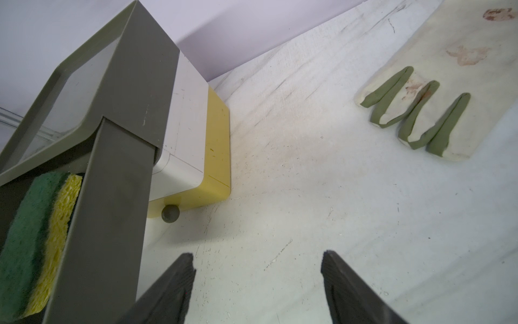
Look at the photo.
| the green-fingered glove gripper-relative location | Right by 0.245 metres, then up by 0.064 metres, then forward by 0.189 metres |
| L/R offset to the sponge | Left by 0.196 metres |
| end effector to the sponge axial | 0.062 metres |
